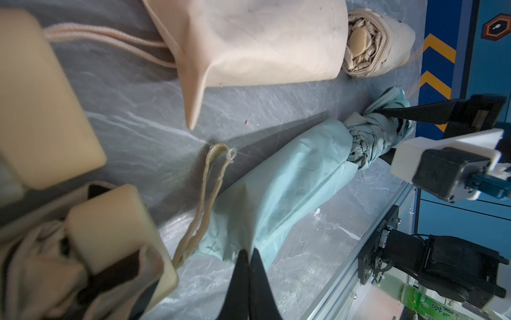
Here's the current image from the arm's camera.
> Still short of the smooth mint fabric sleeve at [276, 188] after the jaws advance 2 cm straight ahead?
Yes
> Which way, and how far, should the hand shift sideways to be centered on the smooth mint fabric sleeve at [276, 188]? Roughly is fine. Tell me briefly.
2 cm right.
